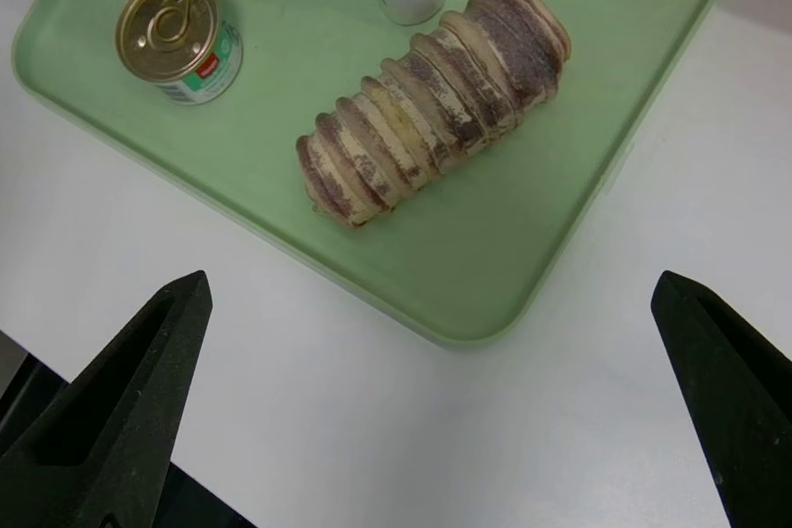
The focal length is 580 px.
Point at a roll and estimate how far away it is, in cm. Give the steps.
Location: (428, 98)
Edge pixels: (395, 59), (469, 158)
Apparent span = √((469 − 395)² + (158 − 59)²) = 124 px
Physical span ≈ 6.2 cm
Depth = focal length × physical span ÷ apparent span = 580 × 6.2 ÷ 124 = 29.0 cm
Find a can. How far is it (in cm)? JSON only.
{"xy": [175, 40], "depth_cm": 32.8}
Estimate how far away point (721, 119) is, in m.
0.29
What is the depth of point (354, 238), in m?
0.33
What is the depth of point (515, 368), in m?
0.30
